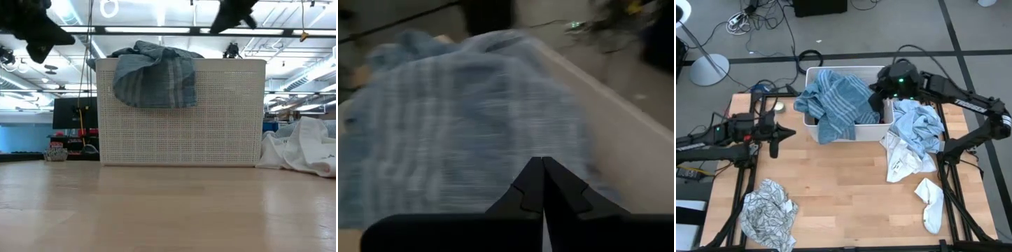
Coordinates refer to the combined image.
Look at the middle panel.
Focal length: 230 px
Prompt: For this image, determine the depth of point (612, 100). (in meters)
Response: 0.29 metres

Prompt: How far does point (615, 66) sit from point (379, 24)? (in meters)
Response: 2.28 metres

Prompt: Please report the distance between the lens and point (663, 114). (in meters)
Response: 1.67 metres

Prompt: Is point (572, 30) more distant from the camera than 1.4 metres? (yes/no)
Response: yes

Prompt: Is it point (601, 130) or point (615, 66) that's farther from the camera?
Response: point (615, 66)

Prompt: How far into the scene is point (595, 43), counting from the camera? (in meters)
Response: 2.21 metres

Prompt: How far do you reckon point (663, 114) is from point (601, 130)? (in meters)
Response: 1.72 metres

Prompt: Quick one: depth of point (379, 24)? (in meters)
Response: 2.29 metres

